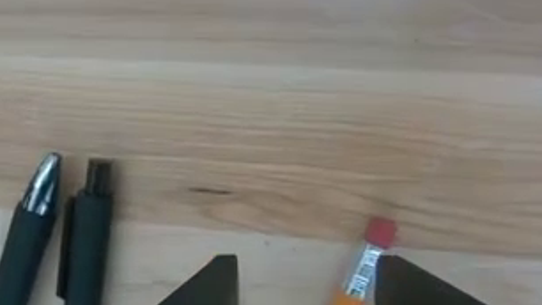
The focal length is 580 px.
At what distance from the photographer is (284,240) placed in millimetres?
151

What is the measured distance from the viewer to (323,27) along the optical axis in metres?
0.144

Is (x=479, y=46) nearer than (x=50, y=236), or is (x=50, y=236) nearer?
(x=479, y=46)

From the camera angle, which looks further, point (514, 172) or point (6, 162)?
point (6, 162)

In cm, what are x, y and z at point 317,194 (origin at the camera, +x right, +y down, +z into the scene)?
(1.2, 1.1, 14.8)

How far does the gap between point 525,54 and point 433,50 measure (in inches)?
0.81

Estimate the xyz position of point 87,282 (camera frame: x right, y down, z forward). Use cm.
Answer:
(-5.0, 3.6, 15.5)

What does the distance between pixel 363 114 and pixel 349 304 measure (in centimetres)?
4.9

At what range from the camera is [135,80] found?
0.154 metres

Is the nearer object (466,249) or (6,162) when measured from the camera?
(466,249)

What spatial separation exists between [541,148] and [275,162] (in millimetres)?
64

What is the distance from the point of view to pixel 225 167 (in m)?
0.152

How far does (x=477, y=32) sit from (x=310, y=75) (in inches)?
1.58

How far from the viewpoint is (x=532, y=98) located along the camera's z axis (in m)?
0.137

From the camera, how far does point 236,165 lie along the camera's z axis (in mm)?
151

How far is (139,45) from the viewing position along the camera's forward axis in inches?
6.01

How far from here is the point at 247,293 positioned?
154 mm

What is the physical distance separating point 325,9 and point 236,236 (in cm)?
6.2

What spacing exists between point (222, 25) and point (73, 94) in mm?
46

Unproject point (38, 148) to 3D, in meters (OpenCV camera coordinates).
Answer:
(-0.066, -0.001, 0.161)

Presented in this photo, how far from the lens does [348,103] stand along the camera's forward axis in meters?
0.144
